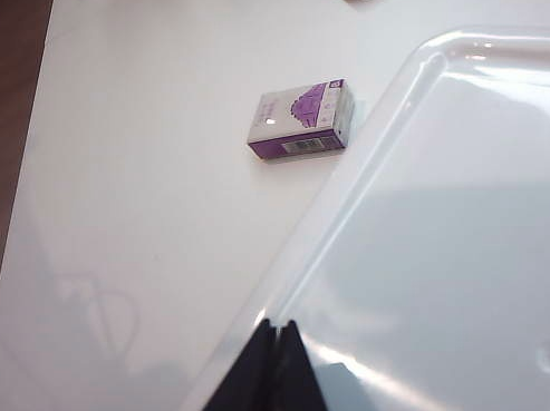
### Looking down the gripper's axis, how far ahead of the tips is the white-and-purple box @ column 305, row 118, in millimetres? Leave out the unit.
272

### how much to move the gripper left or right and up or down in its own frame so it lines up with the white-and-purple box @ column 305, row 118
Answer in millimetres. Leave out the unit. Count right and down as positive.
(-14, 101)

